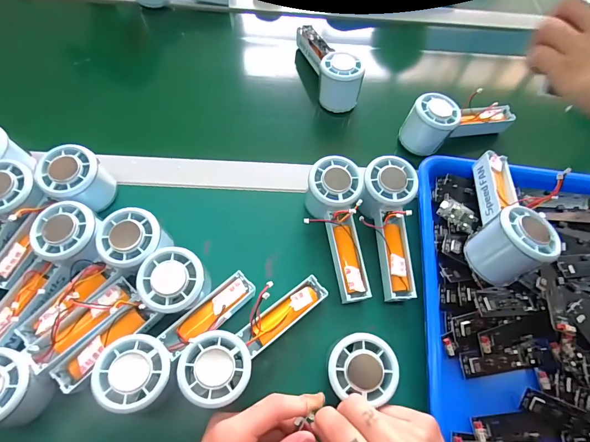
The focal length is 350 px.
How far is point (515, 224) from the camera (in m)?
0.323
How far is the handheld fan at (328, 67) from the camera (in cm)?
49.5
